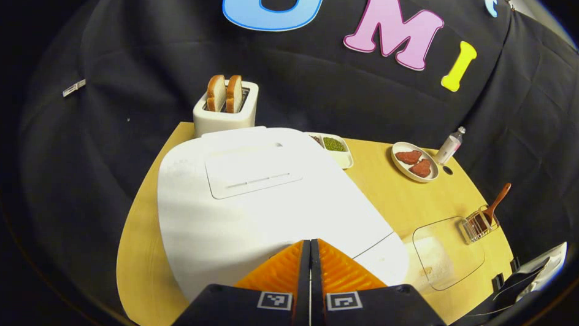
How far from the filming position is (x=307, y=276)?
0.09 metres

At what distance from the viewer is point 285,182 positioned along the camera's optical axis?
0.20m

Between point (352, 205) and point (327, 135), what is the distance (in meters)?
0.49

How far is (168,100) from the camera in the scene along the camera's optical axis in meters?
0.55

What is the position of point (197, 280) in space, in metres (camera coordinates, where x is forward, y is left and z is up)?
(0.113, 0.073, -0.103)

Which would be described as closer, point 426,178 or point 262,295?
point 262,295

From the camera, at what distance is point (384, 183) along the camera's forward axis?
0.52 meters

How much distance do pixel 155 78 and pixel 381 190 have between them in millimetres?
797

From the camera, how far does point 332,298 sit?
0.07 metres

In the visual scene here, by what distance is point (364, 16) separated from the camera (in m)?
0.39

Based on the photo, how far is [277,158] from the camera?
22.7cm

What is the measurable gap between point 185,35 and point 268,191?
0.56 meters

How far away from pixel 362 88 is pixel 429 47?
1.118ft

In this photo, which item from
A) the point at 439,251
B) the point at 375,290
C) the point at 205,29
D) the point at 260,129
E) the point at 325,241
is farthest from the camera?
the point at 205,29

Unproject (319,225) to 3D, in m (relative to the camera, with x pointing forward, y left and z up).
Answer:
(0.167, -0.026, -0.063)

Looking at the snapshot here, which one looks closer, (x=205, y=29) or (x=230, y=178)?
(x=230, y=178)

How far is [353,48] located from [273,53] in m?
0.25

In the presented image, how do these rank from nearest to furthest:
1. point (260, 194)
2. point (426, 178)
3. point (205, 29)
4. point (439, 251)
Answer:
point (260, 194)
point (439, 251)
point (205, 29)
point (426, 178)

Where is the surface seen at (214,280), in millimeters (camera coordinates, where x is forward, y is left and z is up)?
(117, 59, -102)

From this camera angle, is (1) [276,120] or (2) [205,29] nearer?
(2) [205,29]

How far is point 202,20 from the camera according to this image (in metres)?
0.36

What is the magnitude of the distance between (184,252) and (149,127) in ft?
2.28

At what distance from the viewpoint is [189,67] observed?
1.547 feet
